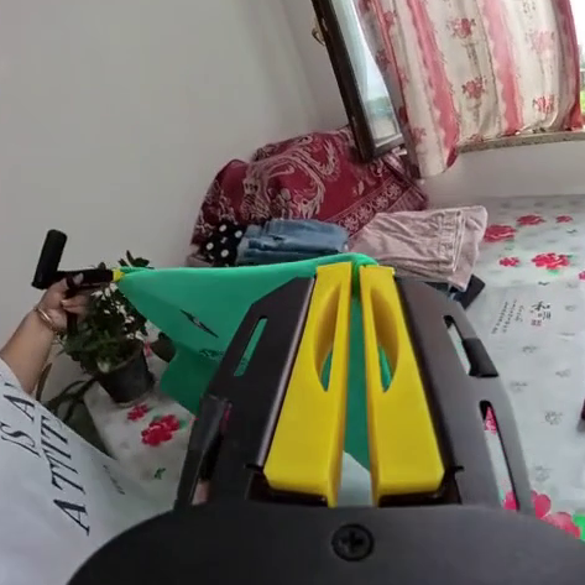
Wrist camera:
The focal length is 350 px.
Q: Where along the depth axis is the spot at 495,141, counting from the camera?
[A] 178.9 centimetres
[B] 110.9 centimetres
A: A
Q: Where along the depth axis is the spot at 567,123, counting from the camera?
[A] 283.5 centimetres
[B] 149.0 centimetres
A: B
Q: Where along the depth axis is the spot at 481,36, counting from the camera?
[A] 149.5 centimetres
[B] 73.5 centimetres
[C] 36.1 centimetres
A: A
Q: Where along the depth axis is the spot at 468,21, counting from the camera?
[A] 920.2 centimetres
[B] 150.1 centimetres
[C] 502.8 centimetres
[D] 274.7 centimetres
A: B
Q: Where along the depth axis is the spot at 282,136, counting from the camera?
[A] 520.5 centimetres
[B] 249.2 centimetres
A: B
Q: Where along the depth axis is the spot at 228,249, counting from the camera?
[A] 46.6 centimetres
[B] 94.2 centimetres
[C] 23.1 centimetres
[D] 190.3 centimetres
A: D
